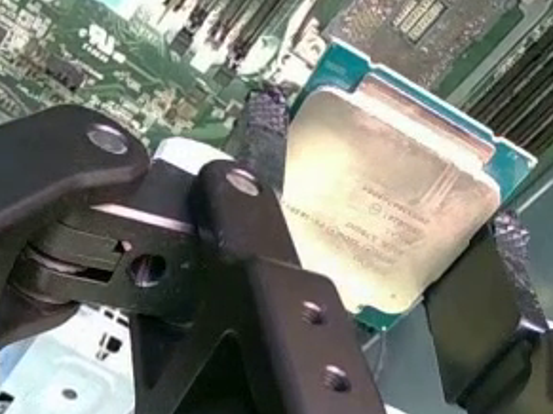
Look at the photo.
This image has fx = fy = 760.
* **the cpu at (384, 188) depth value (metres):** 0.143
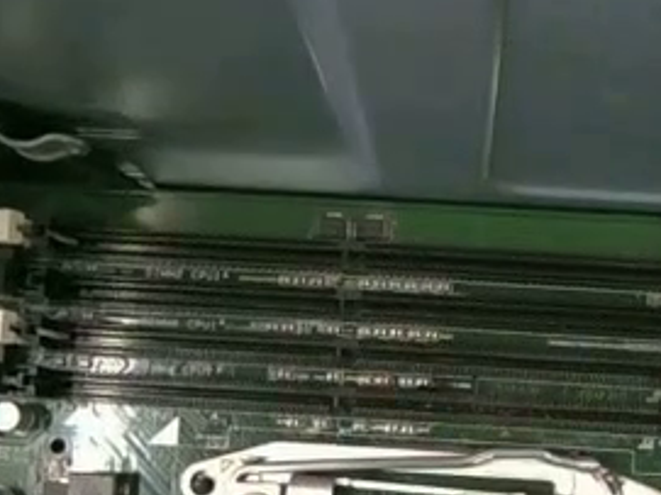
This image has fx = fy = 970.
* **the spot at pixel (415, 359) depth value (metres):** 0.202
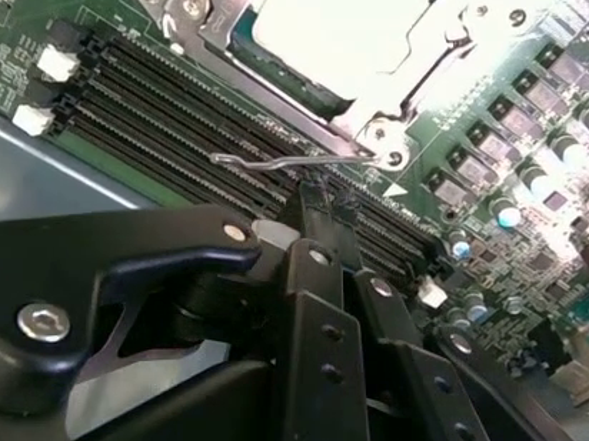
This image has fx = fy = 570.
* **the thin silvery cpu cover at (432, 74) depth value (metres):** 0.178
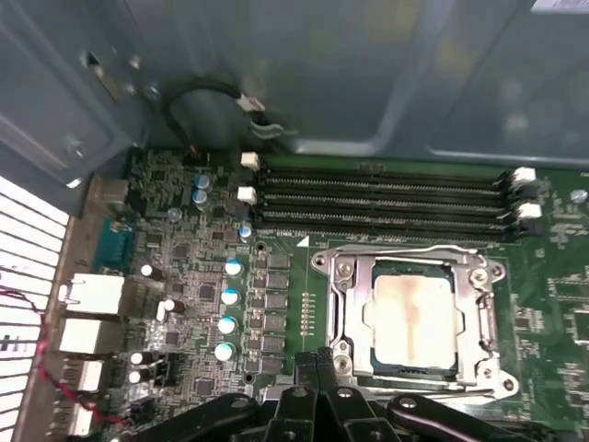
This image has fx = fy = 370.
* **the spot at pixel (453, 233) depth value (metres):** 0.197
